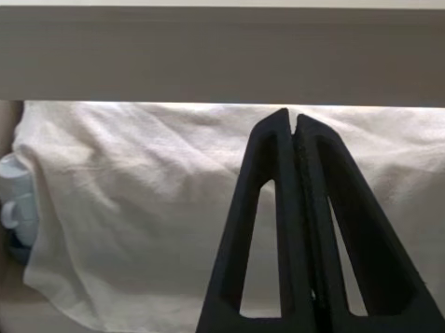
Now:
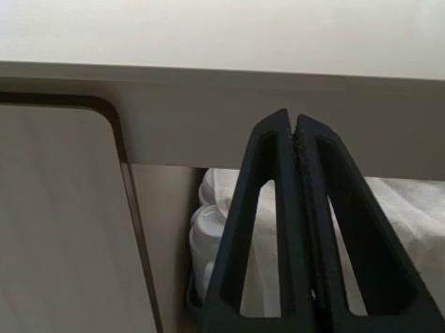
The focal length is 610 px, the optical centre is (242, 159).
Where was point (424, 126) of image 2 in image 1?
[70, 50]
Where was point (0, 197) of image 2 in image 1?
out of view
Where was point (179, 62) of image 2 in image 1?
out of view
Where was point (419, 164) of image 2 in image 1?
[84, 86]
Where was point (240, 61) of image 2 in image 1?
out of view
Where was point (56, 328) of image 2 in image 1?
out of view
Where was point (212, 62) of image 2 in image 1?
out of view
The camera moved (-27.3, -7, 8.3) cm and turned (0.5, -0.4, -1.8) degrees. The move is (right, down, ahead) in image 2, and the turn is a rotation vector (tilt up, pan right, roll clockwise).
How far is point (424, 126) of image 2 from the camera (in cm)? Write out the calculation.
Match in image 1: (70, 50)
Lens distortion: small
With the camera's turn undone = (70, 50) rotated by (-0.5, 0.4, 1.8) degrees = (78, 50)
Parallax in x = 78 − 424 = -346 px
Pixels from centre = 78 − 242 = -164 px
Depth = (focal length × move right − pixels from centre × move ahead) / parallax = (610 × (-27.3) − (-164) × 8.3) / (-346) = (-16653 − (-1361.2)) / (-346) = -15291.8 / (-346) = 44.2 cm
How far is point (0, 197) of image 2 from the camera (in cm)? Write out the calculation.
Match in image 1: out of view, so can't triangulate
Estimated depth ≈ 53.4 cm
